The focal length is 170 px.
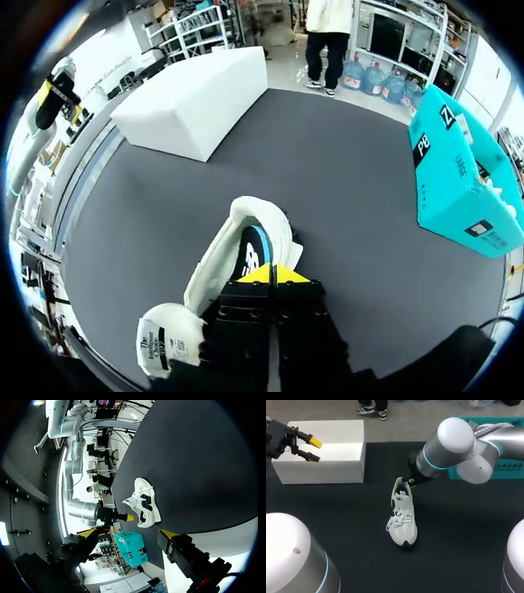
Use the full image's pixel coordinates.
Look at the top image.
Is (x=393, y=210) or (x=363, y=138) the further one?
(x=363, y=138)

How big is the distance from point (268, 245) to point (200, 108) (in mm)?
246

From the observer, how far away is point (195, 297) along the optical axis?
0.122 m

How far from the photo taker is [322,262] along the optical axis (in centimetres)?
21.9

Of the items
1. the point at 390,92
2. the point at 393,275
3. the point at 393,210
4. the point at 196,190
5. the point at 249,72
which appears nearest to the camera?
the point at 393,275

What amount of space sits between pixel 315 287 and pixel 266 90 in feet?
1.640

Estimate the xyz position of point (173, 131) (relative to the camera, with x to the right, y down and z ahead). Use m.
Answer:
(-0.176, -0.122, 0.248)

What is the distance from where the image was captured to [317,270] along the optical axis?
8.51 inches

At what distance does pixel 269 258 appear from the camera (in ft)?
0.440

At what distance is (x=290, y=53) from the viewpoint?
2.566m

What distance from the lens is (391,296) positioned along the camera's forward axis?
183mm

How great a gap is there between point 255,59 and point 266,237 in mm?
397

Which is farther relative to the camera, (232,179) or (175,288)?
(232,179)

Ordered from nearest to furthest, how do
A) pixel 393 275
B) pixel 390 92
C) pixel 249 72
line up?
pixel 393 275, pixel 249 72, pixel 390 92

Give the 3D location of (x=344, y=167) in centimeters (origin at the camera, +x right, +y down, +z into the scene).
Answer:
(12.5, -6.1, 28.5)

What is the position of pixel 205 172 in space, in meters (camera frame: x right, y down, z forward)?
(-0.131, -0.054, 0.306)

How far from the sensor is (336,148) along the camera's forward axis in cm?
30.5

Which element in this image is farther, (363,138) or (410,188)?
(363,138)

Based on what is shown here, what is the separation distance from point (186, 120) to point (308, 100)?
1.008 ft

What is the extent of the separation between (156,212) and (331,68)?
192.9cm

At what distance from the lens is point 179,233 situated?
25.6cm

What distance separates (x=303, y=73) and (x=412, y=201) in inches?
102.04

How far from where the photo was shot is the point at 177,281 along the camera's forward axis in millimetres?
220
